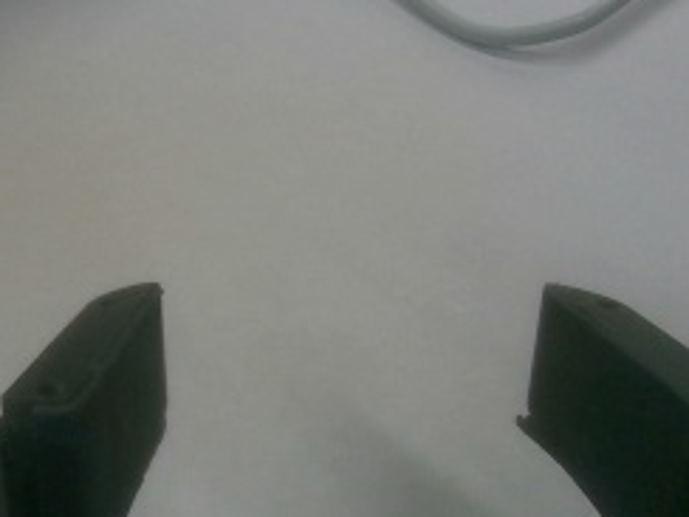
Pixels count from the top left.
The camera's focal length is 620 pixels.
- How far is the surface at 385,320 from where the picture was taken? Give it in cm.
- Close to 18.3 centimeters.
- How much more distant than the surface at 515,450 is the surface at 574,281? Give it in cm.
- The gap is 3.0 centimeters.
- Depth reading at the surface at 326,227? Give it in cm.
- I'd say 20.6 centimeters.
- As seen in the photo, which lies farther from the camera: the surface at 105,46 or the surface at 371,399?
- That's the surface at 105,46.
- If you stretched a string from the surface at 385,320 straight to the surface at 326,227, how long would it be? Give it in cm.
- Close to 4.1 centimeters.
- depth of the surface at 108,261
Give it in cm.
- About 20.5 centimeters.
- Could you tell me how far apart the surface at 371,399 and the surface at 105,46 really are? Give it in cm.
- My estimate is 21.0 centimeters.
